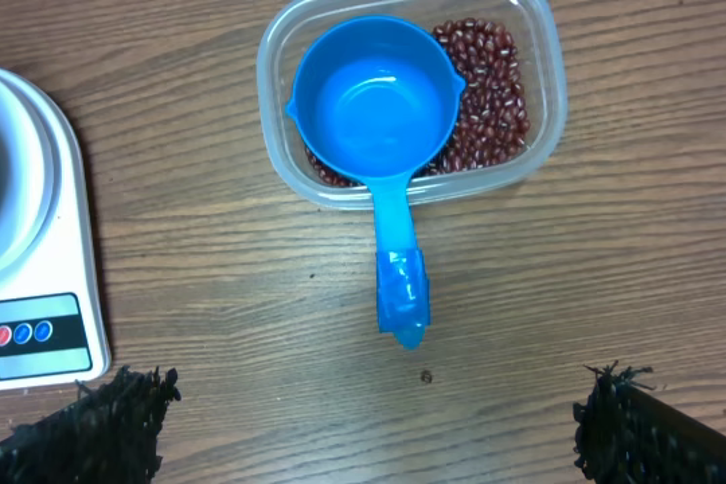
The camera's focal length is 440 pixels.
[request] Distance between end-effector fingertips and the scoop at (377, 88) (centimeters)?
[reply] 21
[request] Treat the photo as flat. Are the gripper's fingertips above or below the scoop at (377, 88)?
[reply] below
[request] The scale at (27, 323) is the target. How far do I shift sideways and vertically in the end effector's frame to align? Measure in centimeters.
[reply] 24 to the left; 10 down
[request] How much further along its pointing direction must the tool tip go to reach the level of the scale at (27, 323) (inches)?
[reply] 7
